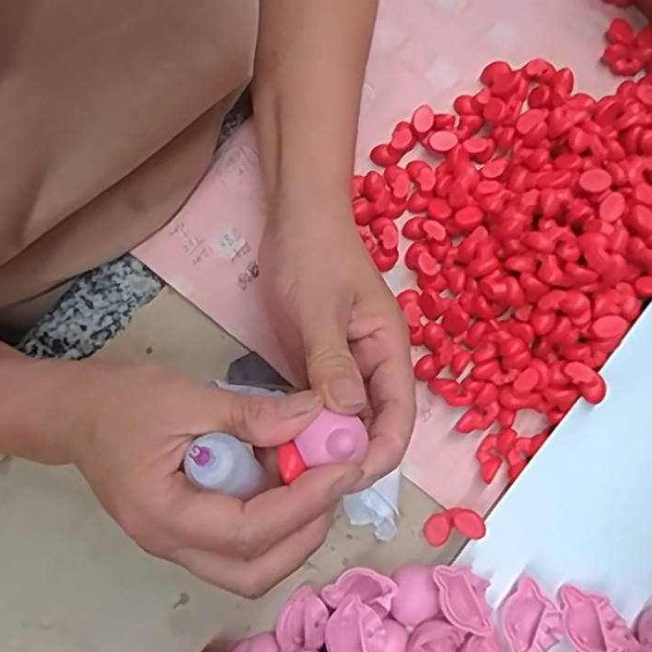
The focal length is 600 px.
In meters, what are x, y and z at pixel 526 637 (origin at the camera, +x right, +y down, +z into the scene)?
(0.099, 0.154, 0.299)

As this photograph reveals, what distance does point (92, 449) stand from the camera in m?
0.236

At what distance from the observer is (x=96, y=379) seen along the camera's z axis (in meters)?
0.255

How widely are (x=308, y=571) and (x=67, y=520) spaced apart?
0.434 feet

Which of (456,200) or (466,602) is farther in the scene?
(456,200)

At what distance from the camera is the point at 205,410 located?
23.8 cm

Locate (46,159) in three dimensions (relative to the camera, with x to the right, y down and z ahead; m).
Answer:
(-0.118, -0.070, 0.255)

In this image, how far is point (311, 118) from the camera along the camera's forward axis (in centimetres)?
31.1

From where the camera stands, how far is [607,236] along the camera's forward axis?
331mm

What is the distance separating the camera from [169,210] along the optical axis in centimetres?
34.5

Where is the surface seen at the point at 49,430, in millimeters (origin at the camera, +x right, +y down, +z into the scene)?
(-116, 44, 254)

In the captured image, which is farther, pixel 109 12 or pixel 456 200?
pixel 456 200

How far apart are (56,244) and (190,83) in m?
0.115

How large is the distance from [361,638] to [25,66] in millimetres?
289

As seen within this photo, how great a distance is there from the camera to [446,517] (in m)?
0.321

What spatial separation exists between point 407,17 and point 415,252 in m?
0.161

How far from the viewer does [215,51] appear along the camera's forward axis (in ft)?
0.841

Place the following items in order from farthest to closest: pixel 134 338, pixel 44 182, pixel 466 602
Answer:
pixel 134 338 → pixel 466 602 → pixel 44 182

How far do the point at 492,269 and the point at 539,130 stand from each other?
89 millimetres

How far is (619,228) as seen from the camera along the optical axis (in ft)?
1.084

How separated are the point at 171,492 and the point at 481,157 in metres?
0.265

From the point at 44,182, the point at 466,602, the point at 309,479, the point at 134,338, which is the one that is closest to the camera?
the point at 309,479
